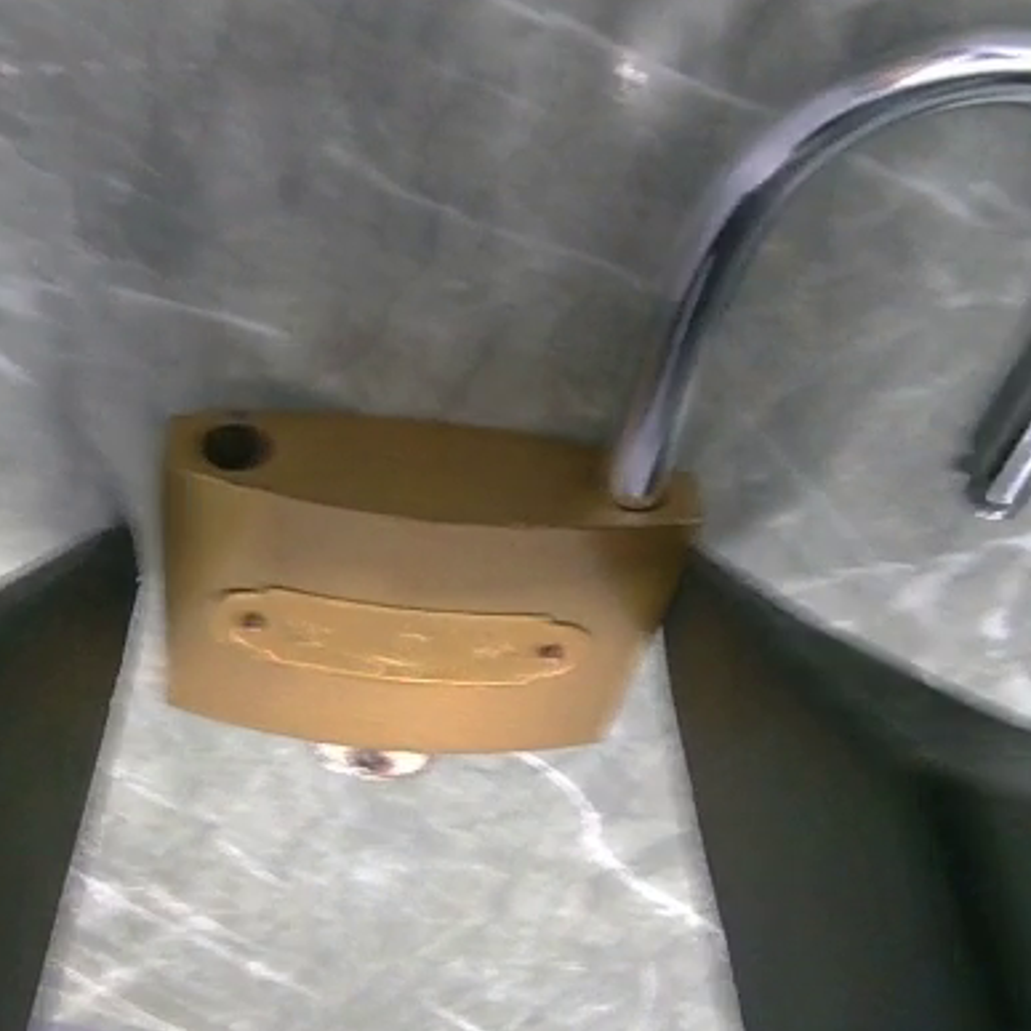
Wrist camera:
(1) Is the small brass padlock seen at (422,587)'s width bigger than 4 cm? Yes or no?
Solution: yes
